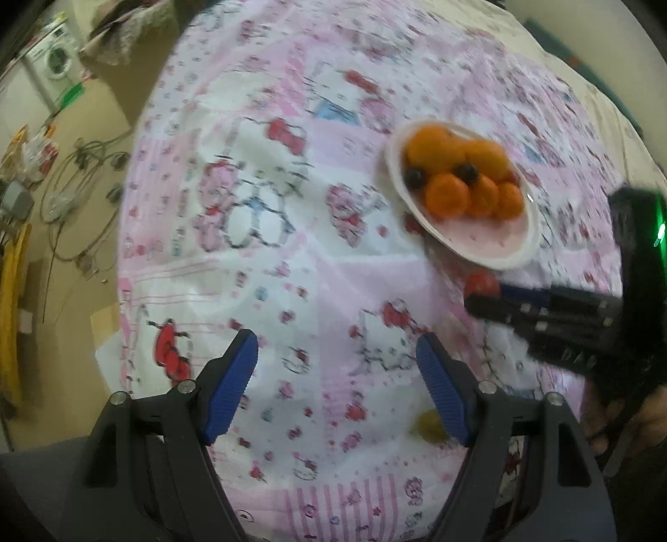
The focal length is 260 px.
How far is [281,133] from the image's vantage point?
8.26 inches

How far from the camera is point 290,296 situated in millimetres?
172

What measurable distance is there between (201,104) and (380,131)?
0.201m

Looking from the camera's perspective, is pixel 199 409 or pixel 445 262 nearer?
pixel 199 409

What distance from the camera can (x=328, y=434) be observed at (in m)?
0.152

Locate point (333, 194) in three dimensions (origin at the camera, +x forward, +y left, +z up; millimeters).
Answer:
(205, 0, 62)

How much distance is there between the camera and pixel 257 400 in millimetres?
150

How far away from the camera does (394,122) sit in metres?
0.258

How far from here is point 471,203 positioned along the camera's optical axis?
8.81 inches

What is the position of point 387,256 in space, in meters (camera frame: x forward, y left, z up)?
(0.203, -0.043, 0.012)

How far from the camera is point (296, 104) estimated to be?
8.98 inches

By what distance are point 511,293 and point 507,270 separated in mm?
68

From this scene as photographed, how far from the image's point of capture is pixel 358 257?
199mm

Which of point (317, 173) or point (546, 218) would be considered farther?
point (546, 218)

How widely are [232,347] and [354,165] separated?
7.47 inches

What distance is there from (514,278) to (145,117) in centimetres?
43.7

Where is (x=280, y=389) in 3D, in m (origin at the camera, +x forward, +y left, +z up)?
(0.155, 0.035, -0.078)

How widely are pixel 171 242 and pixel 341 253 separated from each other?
14.5 centimetres

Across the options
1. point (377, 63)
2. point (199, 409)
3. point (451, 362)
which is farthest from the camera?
point (377, 63)

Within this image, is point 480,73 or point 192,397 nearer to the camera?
point 192,397

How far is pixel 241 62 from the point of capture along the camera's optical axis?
231mm

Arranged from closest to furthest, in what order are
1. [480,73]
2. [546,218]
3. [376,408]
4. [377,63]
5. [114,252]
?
[376,408] → [114,252] → [546,218] → [377,63] → [480,73]

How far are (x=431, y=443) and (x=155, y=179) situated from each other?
35.3 cm
